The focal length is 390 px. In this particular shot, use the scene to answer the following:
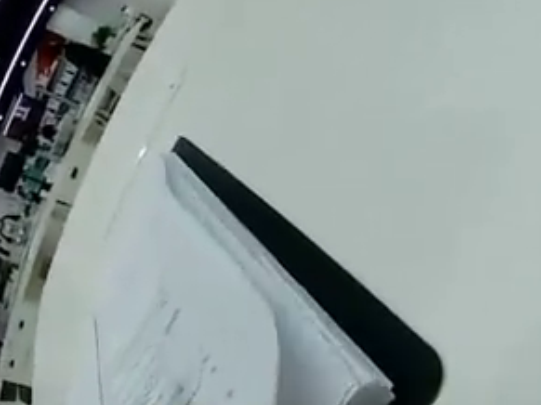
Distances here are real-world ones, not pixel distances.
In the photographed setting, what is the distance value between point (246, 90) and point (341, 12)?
3.73 inches

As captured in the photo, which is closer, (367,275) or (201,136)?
(367,275)

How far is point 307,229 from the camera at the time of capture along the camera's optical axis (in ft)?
0.55

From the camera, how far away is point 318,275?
146mm

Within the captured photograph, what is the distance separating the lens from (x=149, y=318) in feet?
0.76

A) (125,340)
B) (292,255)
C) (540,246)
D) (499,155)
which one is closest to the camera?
(540,246)

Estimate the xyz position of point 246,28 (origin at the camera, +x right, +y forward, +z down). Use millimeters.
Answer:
(-19, 344, -165)

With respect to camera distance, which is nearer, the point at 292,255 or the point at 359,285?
the point at 359,285

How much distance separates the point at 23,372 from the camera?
223.4 centimetres

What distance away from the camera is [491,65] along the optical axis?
0.393 feet

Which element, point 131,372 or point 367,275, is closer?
point 367,275

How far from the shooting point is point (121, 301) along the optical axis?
0.30 metres

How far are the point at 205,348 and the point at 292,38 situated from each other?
0.21 metres

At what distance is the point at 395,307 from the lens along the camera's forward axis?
117 millimetres

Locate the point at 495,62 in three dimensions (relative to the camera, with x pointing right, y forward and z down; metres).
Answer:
(0.081, 0.119, -0.053)

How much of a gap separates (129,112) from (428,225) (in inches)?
28.69

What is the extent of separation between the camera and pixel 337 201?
159 millimetres

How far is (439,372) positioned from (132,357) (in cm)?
20.8

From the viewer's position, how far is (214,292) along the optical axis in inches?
6.98

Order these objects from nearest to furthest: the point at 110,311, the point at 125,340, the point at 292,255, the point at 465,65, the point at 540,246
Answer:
the point at 540,246 → the point at 465,65 → the point at 292,255 → the point at 125,340 → the point at 110,311

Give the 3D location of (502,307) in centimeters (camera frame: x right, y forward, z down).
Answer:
(6.3, 8.9, 2.5)

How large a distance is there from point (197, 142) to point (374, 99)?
0.19 meters

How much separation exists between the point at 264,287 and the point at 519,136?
109mm
